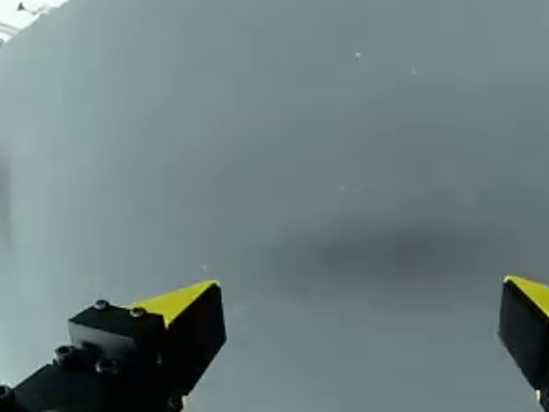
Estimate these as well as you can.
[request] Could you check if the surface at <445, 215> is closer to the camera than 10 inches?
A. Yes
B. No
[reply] A.
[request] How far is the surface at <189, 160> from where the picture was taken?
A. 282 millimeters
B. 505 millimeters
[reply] A.
